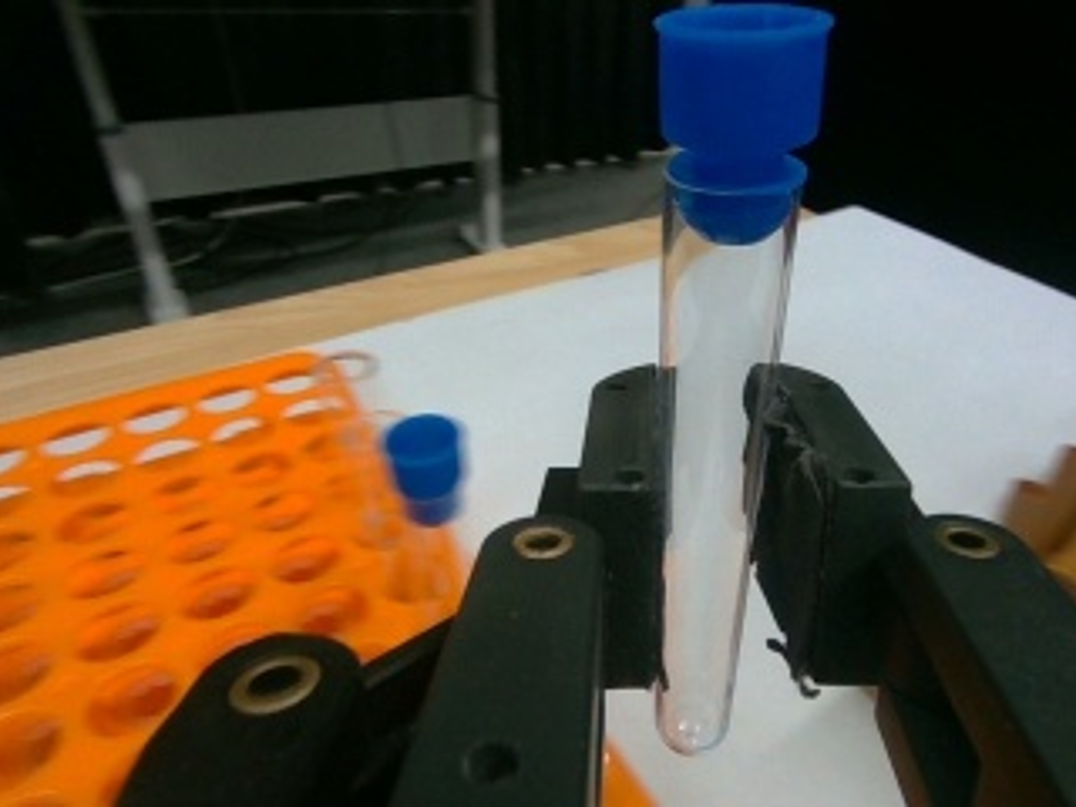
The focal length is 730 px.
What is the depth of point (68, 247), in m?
1.715
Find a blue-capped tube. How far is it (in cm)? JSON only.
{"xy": [744, 52], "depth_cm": 5.4}
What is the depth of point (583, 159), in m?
2.456
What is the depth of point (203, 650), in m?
0.177
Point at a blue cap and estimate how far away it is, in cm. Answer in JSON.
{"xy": [421, 438], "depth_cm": 14.6}
